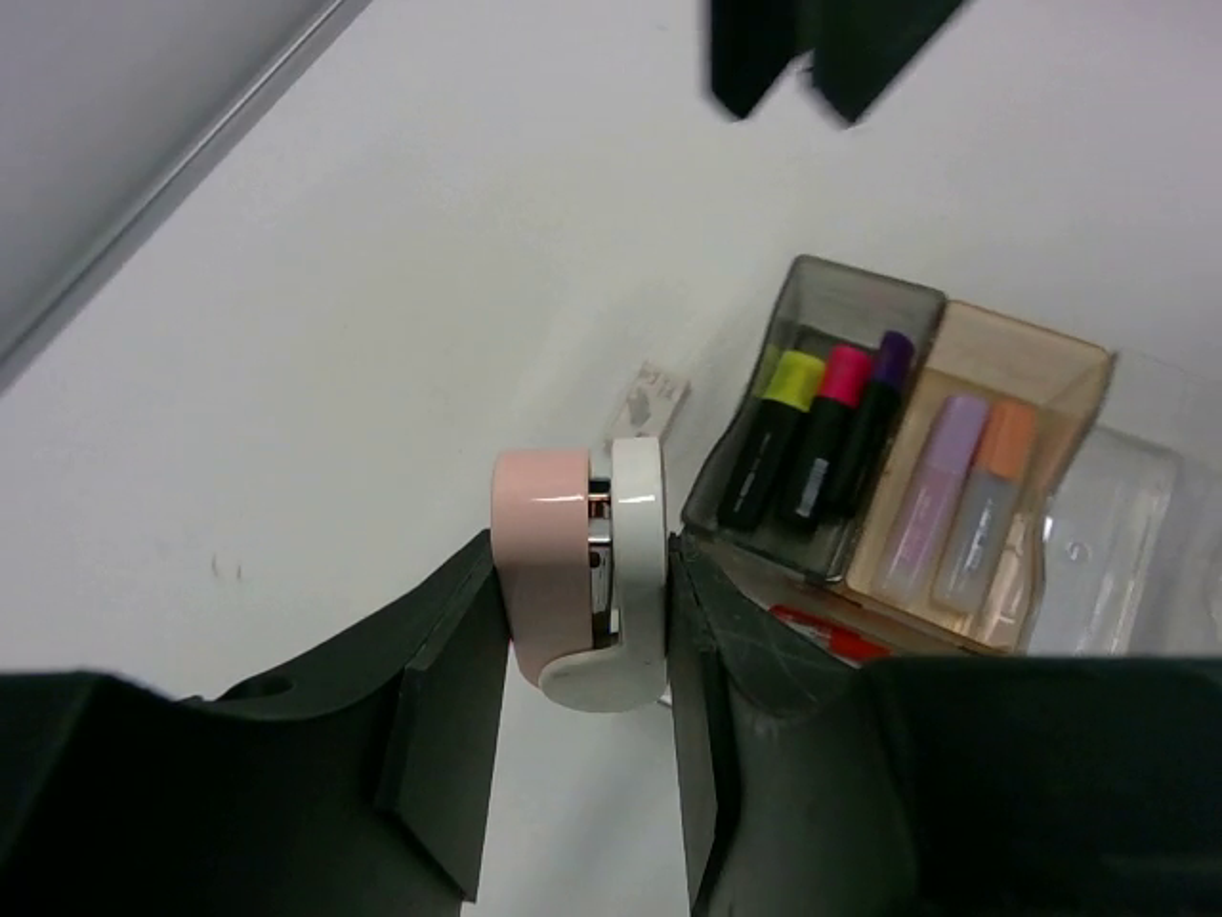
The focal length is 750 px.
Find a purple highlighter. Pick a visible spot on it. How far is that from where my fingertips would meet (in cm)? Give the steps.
Where the fingertips would meet: at (584, 552), depth ≈ 14.9 cm
Purple highlighter: at (913, 543), depth ≈ 38.7 cm
Forward = object depth - fingertip depth = 38.7 - 14.9 = 23.8 cm
Right of the fingertips ≈ 16.0 cm
Down from the fingertips ≈ 2.5 cm
Total distance = √(forward² + right² + down²) = √(23.8² + 16.0² + 2.5²) = 28.8 cm
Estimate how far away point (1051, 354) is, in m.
0.374
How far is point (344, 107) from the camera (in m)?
0.550
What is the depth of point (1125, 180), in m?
0.455
